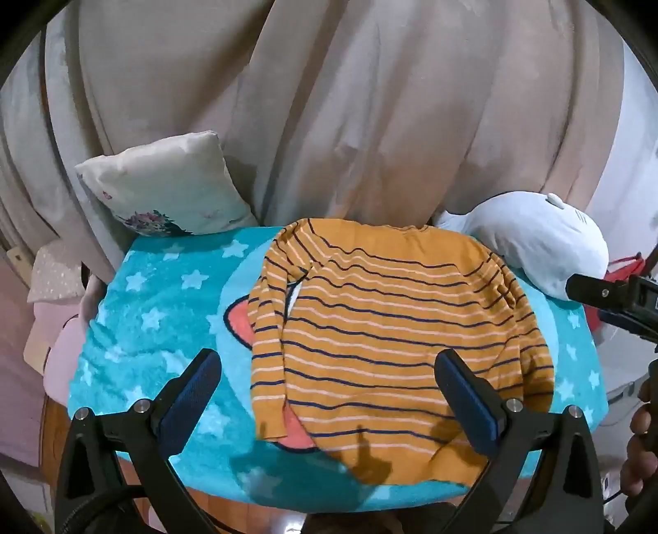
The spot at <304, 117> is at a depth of 381 mm.
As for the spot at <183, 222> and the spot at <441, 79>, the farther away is the spot at <183, 222>.
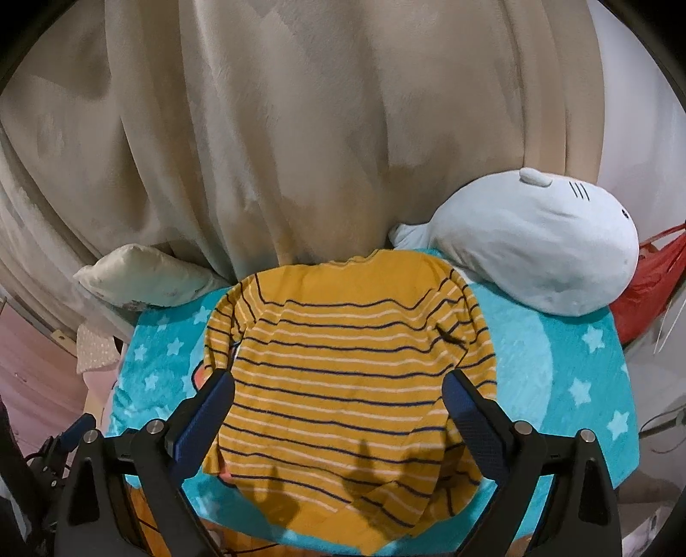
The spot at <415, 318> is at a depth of 384 mm.
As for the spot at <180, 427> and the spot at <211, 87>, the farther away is the spot at <211, 87>.
